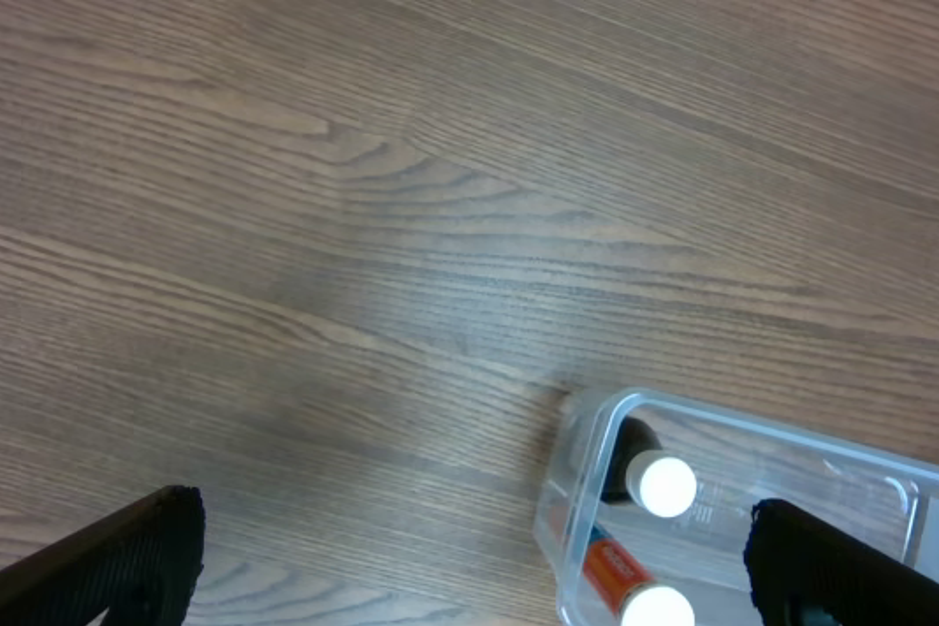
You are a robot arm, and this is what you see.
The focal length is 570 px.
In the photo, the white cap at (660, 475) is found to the right of the gripper.
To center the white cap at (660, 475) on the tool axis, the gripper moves 92 millimeters to the right and 120 millimeters down.
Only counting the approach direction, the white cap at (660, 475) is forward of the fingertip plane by 147 millimeters.
